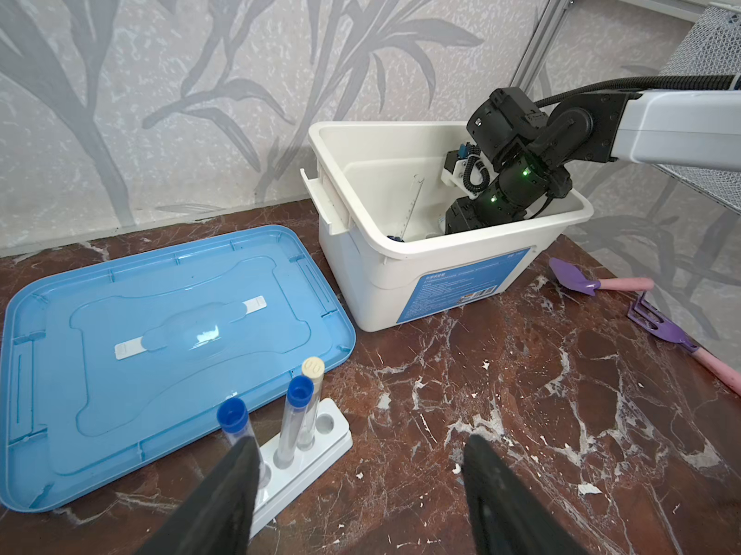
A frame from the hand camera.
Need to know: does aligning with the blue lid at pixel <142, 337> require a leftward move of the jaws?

Yes

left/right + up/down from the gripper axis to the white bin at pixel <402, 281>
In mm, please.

47 to the right; 69 down

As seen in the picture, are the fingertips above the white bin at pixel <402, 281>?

No

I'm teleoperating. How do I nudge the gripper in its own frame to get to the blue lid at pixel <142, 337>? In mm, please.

247 to the left; 131 down; 230 forward

